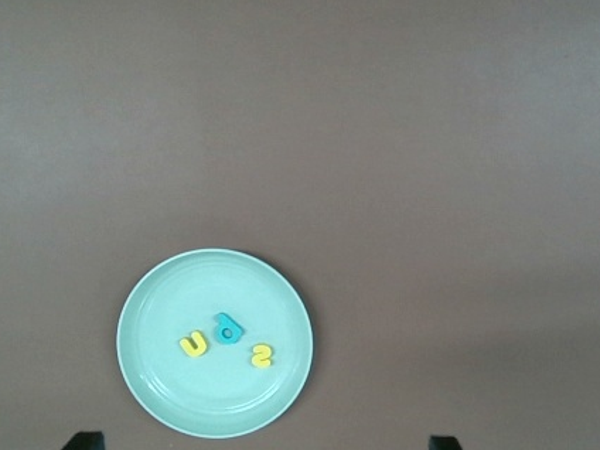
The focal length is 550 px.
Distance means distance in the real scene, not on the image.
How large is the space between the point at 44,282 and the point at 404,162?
1.298 ft

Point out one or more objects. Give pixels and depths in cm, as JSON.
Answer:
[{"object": "green plate", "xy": [179, 395], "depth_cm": 57.4}]

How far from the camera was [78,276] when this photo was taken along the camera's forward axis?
0.574 meters

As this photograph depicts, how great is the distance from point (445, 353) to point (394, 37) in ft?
1.090

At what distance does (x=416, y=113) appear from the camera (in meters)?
0.562

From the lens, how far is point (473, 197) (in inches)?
22.35

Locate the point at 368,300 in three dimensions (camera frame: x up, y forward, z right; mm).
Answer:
(-80, 575, 73)

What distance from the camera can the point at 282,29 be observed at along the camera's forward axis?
556 mm

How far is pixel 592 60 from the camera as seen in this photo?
558mm

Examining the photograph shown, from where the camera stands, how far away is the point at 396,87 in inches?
22.04

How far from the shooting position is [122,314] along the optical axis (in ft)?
1.793

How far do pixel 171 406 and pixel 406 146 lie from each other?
1.201 feet

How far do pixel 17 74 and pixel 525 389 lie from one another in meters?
0.625

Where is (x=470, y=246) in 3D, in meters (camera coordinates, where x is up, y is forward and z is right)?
(-0.023, 0.571, 0.179)

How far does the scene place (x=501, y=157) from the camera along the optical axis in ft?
1.853
